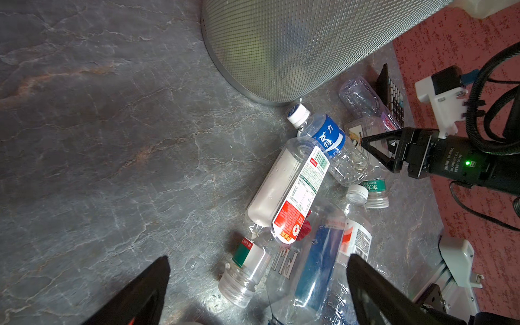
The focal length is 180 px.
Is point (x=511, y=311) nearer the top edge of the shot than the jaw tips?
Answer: No.
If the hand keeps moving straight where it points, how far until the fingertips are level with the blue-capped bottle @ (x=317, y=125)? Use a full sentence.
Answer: In the gripper's forward direction, the gap from the tips to the blue-capped bottle @ (x=317, y=125) measures 207 millimeters.
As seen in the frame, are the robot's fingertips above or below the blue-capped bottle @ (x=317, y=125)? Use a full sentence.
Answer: The robot's fingertips appear below the blue-capped bottle @ (x=317, y=125) in the frame.
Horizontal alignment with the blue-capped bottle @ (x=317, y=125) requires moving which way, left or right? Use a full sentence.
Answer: The lateral correction needed for the blue-capped bottle @ (x=317, y=125) is to the right.
